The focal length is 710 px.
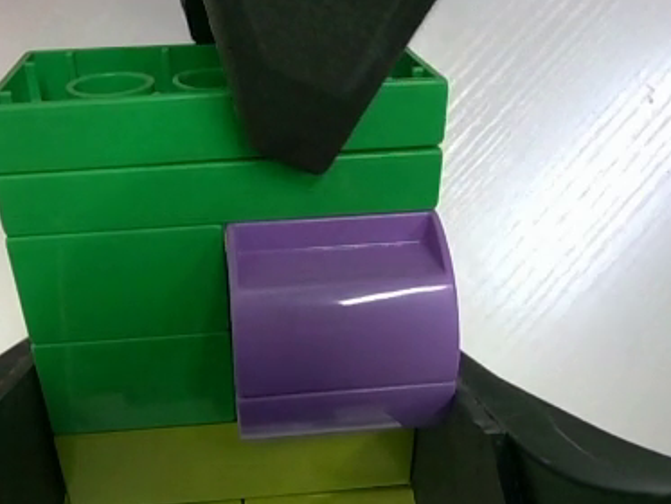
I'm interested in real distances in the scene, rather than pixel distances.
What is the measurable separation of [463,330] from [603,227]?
0.062 metres

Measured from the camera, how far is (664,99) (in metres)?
0.256

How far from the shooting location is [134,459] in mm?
121

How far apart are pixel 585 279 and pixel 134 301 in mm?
195

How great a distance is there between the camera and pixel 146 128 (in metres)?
0.093

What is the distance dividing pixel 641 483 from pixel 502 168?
194mm

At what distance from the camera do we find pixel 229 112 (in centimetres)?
9.4

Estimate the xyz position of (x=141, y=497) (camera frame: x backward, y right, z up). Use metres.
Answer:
(-0.125, -0.035, -0.045)

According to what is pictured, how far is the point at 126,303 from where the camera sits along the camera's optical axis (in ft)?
0.346

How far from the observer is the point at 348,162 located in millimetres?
100

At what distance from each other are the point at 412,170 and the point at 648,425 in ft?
0.685

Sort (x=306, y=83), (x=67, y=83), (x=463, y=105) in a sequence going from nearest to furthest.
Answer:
(x=306, y=83), (x=67, y=83), (x=463, y=105)

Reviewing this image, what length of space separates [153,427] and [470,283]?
0.519 ft

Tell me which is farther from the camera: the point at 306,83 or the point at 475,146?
the point at 475,146

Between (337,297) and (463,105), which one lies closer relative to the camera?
(337,297)

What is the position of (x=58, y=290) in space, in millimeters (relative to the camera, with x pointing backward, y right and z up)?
(-102, -42, -6)

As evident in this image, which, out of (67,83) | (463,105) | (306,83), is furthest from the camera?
(463,105)

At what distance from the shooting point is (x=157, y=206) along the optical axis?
0.324 feet

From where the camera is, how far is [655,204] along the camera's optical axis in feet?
0.852

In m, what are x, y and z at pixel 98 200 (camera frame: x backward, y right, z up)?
(-0.096, -0.033, 0.007)

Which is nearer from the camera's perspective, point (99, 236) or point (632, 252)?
point (99, 236)

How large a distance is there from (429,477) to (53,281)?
0.228ft

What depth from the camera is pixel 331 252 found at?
10.3 cm
